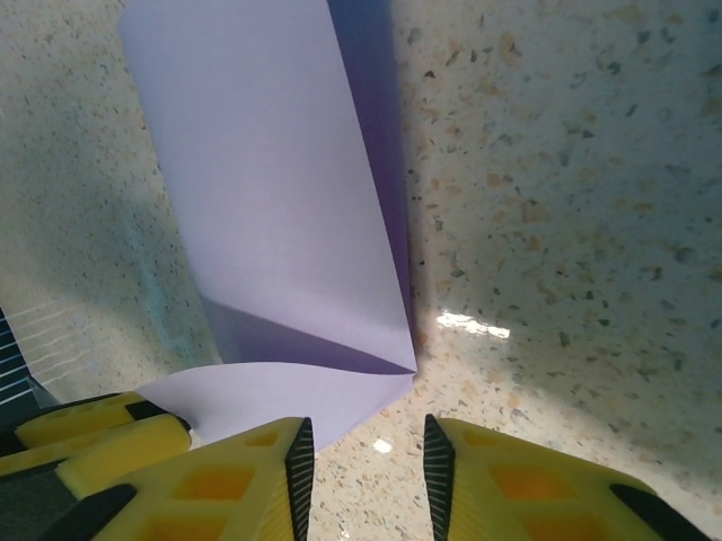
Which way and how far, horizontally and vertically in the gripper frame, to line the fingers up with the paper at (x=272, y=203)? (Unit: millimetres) The sideways and vertical offset from the gripper's axis to the paper at (x=272, y=203) is 28 millimetres left and 34 millimetres up.
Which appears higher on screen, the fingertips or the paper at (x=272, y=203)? The paper at (x=272, y=203) is higher in the picture.
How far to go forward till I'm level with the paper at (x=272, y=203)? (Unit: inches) 2.3 inches forward.
